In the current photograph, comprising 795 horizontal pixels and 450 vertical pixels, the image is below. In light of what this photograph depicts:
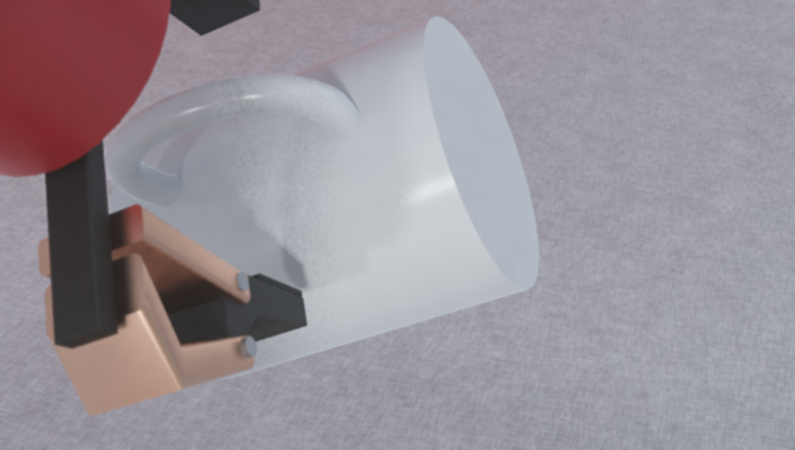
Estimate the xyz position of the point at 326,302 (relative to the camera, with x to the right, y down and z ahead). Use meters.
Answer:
(-0.020, 0.022, 0.297)

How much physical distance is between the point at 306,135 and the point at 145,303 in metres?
0.098

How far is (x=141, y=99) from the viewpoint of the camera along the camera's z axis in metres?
2.408

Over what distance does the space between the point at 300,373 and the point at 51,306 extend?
54.44 inches

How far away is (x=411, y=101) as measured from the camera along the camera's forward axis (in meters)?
0.277

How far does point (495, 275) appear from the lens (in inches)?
11.33

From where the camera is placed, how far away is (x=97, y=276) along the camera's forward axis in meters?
0.201

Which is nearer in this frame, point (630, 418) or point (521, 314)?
point (630, 418)

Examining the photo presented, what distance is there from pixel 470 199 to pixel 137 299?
0.107m

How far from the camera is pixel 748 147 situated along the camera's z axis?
219.5 centimetres

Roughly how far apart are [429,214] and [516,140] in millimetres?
1975

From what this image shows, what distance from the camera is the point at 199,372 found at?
0.688 feet

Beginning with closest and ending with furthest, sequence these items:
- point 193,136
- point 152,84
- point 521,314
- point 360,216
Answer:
point 360,216, point 193,136, point 521,314, point 152,84

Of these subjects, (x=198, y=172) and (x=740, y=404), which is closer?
(x=198, y=172)

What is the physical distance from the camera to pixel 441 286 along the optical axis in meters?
0.291

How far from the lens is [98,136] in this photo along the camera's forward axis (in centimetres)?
20.4

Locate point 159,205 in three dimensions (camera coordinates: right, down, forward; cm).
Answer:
(-6.8, -0.5, 30.1)

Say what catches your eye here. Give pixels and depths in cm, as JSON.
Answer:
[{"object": "mug", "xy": [344, 187], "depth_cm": 28.1}]
